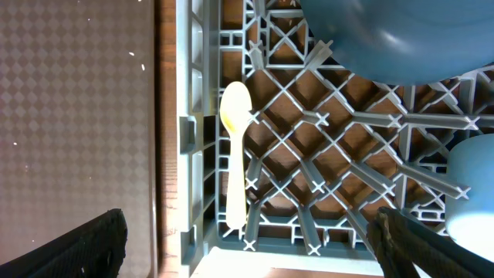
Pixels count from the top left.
**Does aligning the hand with the light blue cup @ (471, 159) involve moving right?**
Yes.

**sideways offset the spoon @ (235, 106) vs gripper
Report lengths in millimeters. Answer in a sentence.**
To line the gripper up with the spoon @ (235, 106), it needs to move 10 millimetres left.

**If the end effector travels 200 millimetres straight along where it's pointed, does it stop short of the spoon @ (235, 106)?**
No.

**Estimate how much forward motion is left before the fingertips draw level with the light blue cup @ (471, 159). Report lengths in millimeters. Answer in a sentence.**
Along the gripper's pointing direction, the light blue cup @ (471, 159) lies ahead of the fingertips by 110 millimetres.

